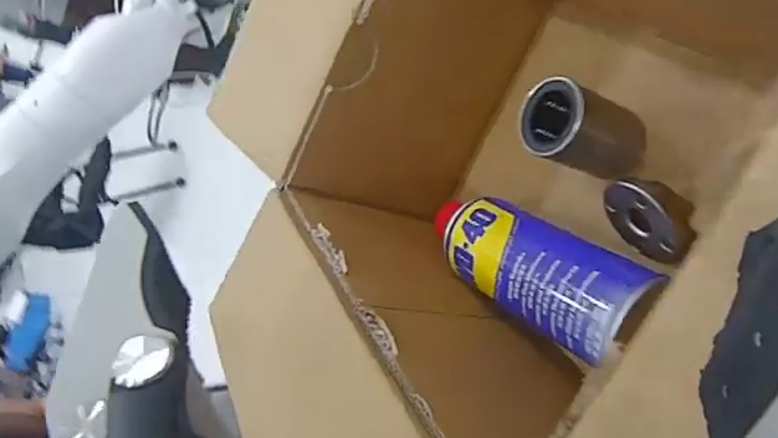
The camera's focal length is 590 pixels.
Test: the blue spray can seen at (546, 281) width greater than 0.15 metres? no
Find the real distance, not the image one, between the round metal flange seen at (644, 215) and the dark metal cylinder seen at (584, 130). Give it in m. around 0.062 metres
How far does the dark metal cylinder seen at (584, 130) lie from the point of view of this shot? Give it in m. around 0.354 metres
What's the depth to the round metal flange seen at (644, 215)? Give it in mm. around 348 millimetres
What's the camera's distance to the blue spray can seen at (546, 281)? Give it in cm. around 34.6 centimetres
